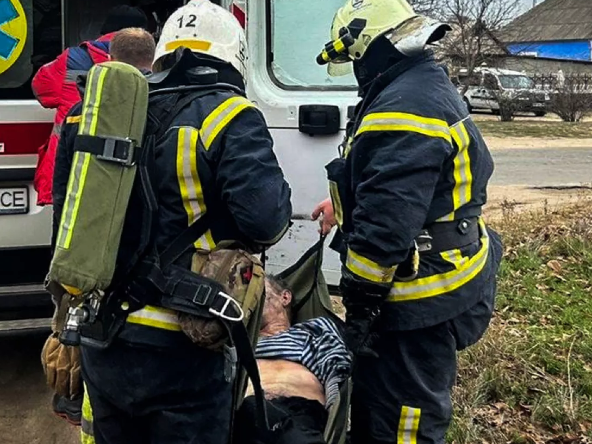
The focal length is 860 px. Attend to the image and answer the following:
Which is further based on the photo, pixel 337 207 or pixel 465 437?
pixel 465 437

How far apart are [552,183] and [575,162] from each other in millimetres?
2962

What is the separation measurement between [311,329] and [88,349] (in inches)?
48.0

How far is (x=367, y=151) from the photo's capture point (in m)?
2.82

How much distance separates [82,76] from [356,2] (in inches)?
39.7

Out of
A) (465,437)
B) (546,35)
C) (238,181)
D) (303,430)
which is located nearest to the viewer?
(238,181)

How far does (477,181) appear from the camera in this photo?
299 centimetres

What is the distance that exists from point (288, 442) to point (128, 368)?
0.64m

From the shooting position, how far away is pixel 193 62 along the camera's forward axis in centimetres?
251

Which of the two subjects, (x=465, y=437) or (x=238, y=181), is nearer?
(x=238, y=181)

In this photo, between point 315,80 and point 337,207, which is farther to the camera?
point 315,80

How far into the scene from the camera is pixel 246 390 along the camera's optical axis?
3.08 meters

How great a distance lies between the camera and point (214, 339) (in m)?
2.39

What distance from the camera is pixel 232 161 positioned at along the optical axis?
2.36 meters

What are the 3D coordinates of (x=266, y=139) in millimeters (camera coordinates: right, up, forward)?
(-83, 234, 2450)

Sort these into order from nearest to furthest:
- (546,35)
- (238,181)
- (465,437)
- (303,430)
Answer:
1. (238,181)
2. (303,430)
3. (465,437)
4. (546,35)

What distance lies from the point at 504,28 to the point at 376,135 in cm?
2914

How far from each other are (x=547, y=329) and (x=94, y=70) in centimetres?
412

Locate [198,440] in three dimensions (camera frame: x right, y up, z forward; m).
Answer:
(-0.29, -0.64, 2.51)

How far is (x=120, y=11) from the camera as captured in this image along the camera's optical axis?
16.4 ft

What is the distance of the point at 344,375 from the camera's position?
11.0 feet

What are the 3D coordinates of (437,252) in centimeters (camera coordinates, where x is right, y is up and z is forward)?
(48, -10, 291)

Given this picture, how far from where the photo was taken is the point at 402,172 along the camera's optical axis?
8.80ft
